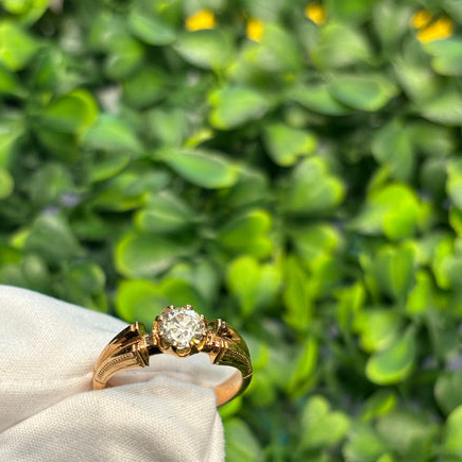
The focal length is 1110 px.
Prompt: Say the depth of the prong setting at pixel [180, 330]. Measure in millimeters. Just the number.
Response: 154

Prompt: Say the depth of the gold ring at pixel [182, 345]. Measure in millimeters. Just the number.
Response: 153

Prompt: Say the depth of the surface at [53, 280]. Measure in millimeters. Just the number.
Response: 218

